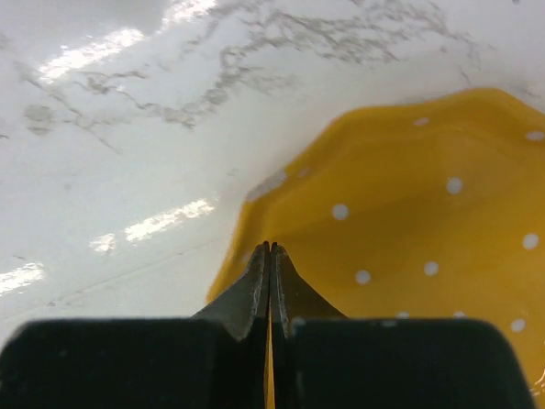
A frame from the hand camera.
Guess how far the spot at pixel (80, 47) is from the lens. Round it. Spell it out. Fourteen centimetres
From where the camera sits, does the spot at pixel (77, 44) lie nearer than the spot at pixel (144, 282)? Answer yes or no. Yes
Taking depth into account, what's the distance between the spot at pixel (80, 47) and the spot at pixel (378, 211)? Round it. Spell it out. Fourteen centimetres
